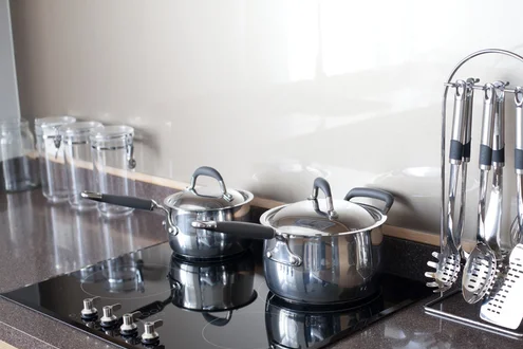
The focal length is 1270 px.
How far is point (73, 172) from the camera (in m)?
2.72
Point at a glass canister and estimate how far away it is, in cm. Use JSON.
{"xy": [113, 164], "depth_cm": 266.2}
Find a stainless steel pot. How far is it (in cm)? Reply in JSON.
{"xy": [319, 245], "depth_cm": 198.5}
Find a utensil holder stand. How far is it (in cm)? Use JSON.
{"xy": [450, 296], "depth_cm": 205.5}
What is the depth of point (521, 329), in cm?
191.2
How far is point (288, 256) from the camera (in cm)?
200.1
